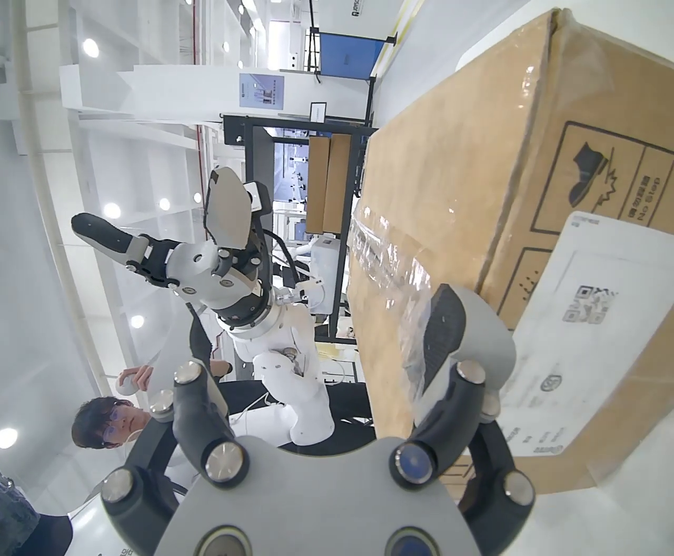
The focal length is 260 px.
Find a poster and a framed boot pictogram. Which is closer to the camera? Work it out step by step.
Poster: at (261, 89), depth ~ 308.7 cm
Framed boot pictogram: at (594, 168), depth ~ 7.6 cm
Comparison: 7.6 < 308.7
Closer to the camera: framed boot pictogram
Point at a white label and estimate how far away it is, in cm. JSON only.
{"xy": [605, 337], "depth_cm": 10.4}
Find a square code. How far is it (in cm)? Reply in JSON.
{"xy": [590, 303], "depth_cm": 9.7}
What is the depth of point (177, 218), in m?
4.588
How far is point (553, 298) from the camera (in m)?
0.096
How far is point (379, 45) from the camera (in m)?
2.451
